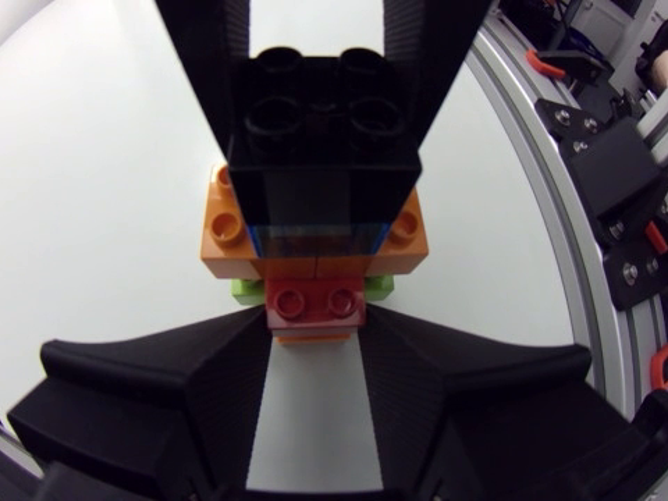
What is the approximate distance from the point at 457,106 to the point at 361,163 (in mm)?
224

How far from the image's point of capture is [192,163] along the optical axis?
180mm

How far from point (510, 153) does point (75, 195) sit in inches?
12.69

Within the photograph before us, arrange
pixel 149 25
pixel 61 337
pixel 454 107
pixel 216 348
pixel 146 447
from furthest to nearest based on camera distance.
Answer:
pixel 149 25, pixel 454 107, pixel 61 337, pixel 216 348, pixel 146 447

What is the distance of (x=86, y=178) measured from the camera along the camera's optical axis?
168 mm

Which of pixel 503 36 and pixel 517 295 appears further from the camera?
pixel 503 36

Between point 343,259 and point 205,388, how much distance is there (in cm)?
5.0

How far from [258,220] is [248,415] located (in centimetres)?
5.5

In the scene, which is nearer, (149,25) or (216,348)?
(216,348)

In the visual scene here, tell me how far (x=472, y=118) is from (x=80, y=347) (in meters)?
0.267

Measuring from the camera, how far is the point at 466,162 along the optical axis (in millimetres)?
201

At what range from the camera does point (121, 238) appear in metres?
0.156

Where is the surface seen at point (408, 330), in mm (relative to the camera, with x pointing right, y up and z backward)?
(17, -19, -70)

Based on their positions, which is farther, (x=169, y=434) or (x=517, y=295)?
(x=517, y=295)

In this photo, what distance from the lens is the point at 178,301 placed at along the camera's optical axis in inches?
5.83

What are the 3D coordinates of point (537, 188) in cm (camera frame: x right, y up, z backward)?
(14.9, 4.2, -19.2)

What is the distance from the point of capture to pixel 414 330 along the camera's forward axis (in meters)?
0.070

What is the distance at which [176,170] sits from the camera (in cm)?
17.7

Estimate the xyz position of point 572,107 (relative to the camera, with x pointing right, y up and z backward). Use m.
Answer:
(0.195, 0.108, -0.180)

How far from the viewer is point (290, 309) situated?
97 mm

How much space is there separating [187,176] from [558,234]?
245mm

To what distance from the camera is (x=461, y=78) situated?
24.1 centimetres

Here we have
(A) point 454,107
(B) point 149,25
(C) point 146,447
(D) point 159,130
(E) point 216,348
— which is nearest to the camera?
(C) point 146,447
